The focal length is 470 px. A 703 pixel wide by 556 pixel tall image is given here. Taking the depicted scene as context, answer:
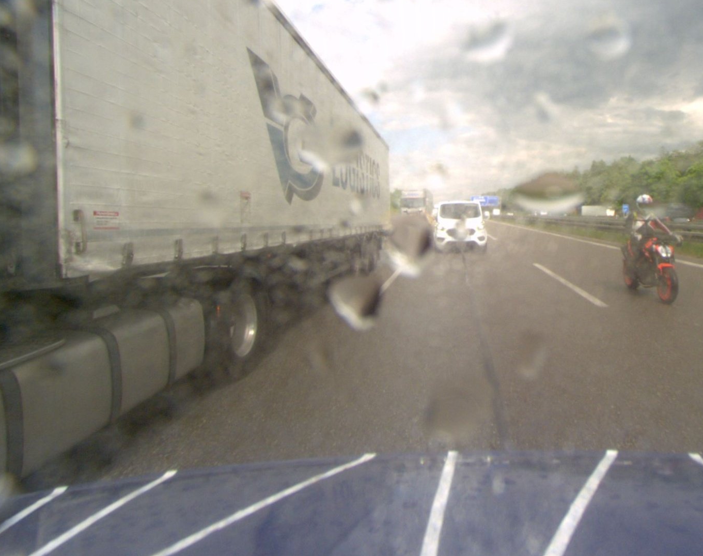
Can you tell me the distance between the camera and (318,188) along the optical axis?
730cm

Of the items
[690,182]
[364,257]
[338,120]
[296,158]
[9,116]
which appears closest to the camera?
[9,116]

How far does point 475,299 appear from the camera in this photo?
8.39m

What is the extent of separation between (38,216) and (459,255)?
15406 mm

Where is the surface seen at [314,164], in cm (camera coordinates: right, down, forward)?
(-49, -171, 715)

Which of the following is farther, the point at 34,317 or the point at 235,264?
the point at 235,264

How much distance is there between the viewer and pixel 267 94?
5278mm

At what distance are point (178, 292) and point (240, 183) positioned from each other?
1100 mm

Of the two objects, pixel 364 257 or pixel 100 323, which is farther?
pixel 364 257

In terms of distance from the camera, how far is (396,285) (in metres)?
10.9

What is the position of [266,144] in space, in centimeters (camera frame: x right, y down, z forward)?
(-87, -146, 530)

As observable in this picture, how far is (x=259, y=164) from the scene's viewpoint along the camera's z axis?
5.21 metres

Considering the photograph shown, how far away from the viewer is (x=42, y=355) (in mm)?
3342

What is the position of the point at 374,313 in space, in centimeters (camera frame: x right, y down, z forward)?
(45, 58, 803)

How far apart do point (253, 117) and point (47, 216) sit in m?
2.63

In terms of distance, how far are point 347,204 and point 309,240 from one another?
8.47 feet

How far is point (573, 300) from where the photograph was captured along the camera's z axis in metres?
7.83

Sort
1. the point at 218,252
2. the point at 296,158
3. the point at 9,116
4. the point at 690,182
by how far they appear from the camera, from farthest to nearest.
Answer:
the point at 690,182, the point at 296,158, the point at 218,252, the point at 9,116

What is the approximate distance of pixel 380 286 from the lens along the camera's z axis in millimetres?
11013

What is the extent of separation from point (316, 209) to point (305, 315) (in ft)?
6.46

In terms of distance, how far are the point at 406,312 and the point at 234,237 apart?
3965mm

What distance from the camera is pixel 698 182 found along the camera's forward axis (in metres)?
57.1
